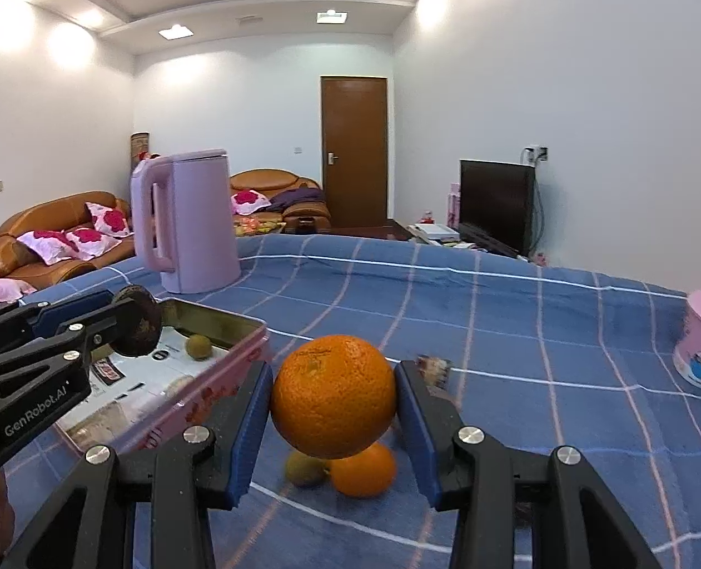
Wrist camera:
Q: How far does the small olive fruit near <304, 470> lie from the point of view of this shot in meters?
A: 0.18
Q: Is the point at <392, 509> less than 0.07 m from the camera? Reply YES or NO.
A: NO.
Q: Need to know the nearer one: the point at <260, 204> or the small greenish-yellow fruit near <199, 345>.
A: small greenish-yellow fruit near <199, 345>
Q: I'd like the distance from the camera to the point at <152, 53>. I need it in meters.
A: 3.27
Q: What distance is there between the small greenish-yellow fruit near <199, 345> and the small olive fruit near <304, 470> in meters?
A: 0.18
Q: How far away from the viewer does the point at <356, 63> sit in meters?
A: 3.80
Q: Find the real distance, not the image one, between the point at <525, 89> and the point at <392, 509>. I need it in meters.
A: 1.98
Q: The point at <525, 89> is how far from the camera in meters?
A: 1.46
